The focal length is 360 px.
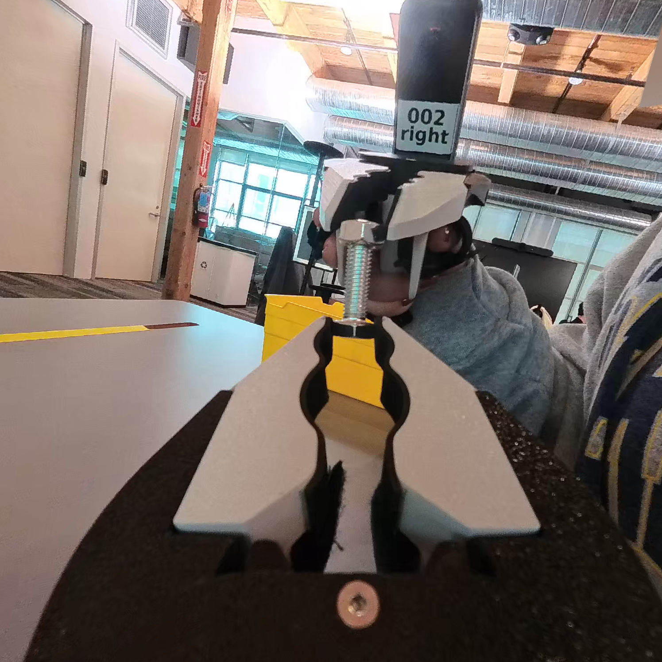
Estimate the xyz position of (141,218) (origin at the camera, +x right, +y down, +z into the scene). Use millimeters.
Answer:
(-2374, -1379, 4833)

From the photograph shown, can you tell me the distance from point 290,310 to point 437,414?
0.410 metres

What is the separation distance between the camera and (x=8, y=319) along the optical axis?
1.509 feet

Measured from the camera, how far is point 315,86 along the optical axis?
4.788 metres

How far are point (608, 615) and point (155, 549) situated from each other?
0.071 metres

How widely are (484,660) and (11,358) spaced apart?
450 millimetres

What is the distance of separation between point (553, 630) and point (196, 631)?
47 millimetres

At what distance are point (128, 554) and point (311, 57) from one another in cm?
581.8

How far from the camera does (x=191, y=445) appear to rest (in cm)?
7.9

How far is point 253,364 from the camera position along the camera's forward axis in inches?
20.43

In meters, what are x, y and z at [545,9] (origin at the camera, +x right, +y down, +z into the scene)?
(1.308, -1.914, 2.225)

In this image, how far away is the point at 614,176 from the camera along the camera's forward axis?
164.32 inches

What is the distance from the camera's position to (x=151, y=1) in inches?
166.25

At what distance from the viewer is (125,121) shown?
4332 millimetres

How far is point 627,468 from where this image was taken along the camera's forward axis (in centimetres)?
17.4

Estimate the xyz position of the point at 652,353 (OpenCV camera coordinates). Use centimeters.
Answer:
(19.6, 1.5, 20.3)

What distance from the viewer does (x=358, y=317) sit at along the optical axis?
0.138 m

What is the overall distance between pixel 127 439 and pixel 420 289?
24.3cm
